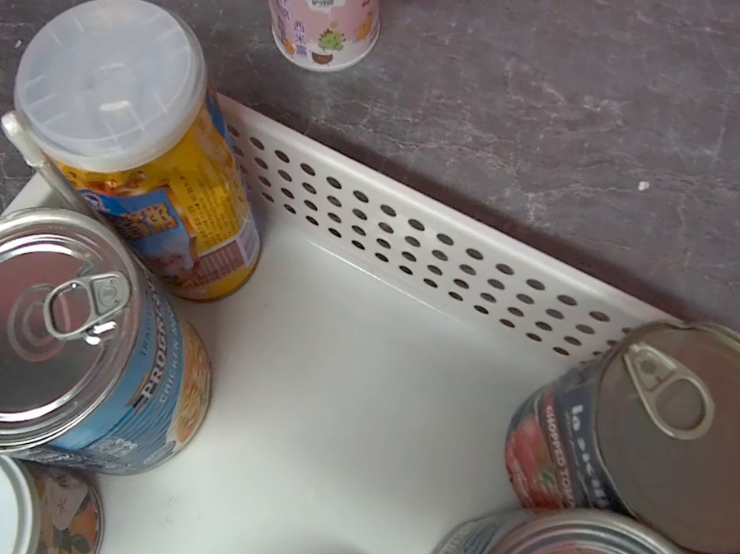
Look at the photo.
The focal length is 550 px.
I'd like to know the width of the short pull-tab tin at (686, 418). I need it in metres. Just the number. 0.021
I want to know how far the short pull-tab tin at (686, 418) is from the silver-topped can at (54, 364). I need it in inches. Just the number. 8.6
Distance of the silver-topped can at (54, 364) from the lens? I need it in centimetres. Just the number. 19.7
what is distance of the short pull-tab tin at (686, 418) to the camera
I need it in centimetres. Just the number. 18.6
